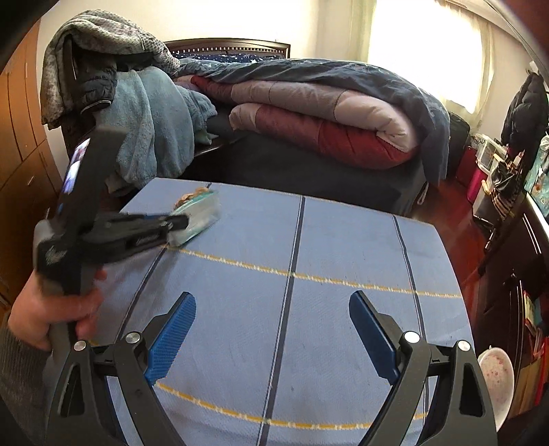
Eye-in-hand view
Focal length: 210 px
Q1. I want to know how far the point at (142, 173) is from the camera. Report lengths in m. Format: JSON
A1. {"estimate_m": 0.427}

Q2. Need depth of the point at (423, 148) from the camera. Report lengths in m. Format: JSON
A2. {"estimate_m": 0.325}

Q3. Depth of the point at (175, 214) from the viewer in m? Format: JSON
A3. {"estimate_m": 0.229}

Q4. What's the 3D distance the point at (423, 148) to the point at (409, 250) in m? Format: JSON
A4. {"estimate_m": 0.237}

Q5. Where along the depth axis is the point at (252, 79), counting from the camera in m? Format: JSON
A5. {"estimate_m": 0.527}

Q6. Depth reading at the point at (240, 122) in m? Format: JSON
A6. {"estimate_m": 0.593}

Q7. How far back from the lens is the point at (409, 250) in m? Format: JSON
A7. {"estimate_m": 0.271}

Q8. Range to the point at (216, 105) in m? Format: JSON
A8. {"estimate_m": 0.677}

